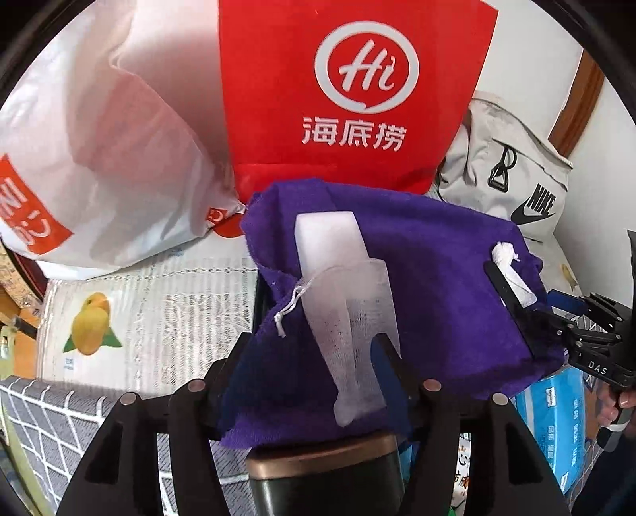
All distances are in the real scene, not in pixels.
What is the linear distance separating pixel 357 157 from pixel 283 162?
0.070 m

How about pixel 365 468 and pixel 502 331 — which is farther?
pixel 502 331

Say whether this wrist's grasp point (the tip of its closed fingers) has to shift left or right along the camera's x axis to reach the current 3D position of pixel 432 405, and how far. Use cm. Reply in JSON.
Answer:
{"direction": "right", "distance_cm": 3.9}

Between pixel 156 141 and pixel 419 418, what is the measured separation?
0.715ft

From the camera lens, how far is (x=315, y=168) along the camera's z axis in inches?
8.69

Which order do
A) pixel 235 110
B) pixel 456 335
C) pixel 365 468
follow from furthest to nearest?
pixel 456 335, pixel 235 110, pixel 365 468

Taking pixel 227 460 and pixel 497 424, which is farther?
pixel 227 460

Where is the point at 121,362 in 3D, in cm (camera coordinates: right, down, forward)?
(-16.2, 7.4, 14.9)

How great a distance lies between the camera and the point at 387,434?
103 millimetres

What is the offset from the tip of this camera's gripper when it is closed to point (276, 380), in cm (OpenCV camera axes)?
(-2.2, 2.8, 0.6)

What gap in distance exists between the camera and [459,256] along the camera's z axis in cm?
24.5

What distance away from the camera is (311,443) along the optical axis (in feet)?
0.336

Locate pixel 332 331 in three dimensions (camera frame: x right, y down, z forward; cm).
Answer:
(1.2, 3.4, 14.5)

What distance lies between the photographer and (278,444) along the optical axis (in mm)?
101

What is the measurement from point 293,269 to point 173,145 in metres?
0.141

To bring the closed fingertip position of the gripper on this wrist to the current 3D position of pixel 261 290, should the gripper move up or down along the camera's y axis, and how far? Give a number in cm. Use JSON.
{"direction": "up", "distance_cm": 2.5}

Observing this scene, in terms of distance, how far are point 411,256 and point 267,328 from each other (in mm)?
162

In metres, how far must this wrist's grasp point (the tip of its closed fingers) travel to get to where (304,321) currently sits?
0.044

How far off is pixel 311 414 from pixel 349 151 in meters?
0.215

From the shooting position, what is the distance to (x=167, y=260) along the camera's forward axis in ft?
0.670

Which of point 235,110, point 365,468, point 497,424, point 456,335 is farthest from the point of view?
point 456,335

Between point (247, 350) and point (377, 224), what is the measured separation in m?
0.193

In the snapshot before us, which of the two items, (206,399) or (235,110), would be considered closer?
(206,399)

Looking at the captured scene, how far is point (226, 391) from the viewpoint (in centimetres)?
7.4

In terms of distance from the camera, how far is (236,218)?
23.9 cm

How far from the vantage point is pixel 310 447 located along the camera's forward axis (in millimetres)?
99

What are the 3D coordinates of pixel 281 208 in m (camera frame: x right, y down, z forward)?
(-0.029, -0.060, 0.211)
